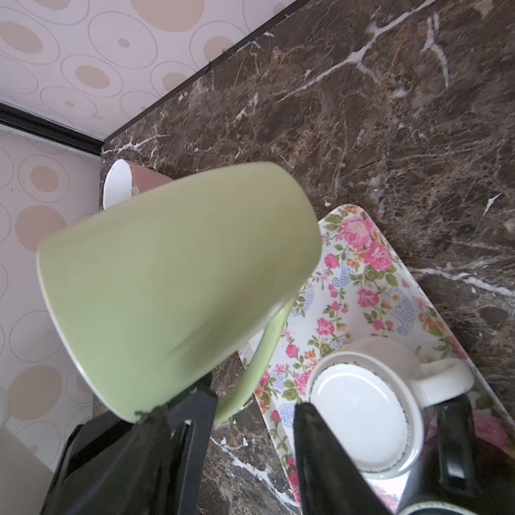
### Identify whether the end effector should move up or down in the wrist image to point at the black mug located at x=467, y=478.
down

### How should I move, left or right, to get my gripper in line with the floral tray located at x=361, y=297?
right

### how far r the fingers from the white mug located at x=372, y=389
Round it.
15 centimetres

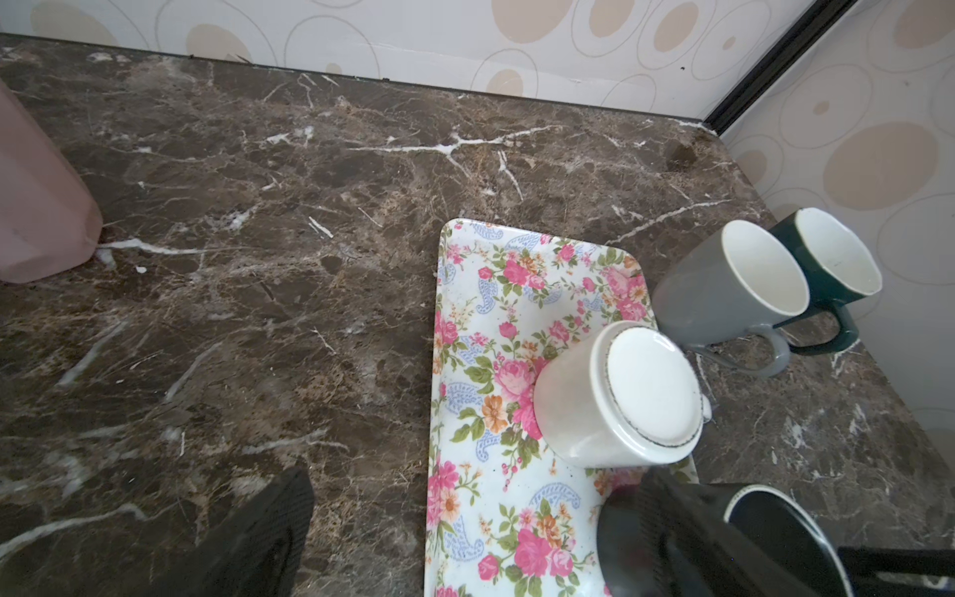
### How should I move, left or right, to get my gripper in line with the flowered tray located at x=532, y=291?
right

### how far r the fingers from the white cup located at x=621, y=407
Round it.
13 centimetres

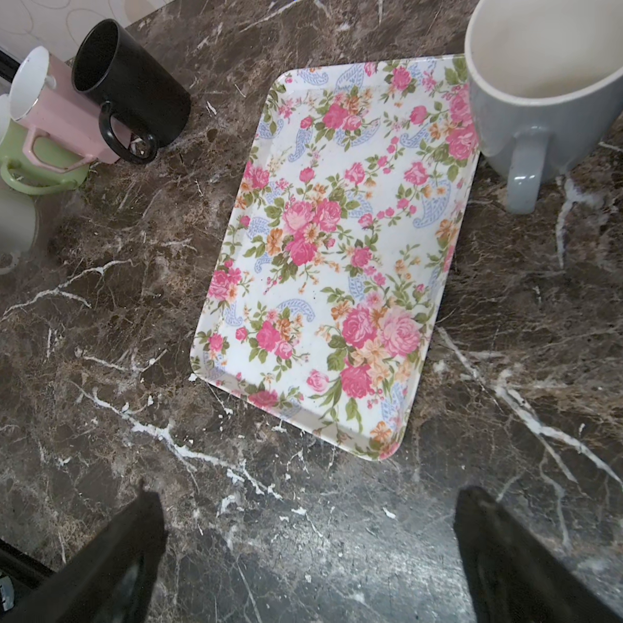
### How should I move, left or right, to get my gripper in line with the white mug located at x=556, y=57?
right

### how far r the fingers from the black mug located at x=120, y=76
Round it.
43 centimetres

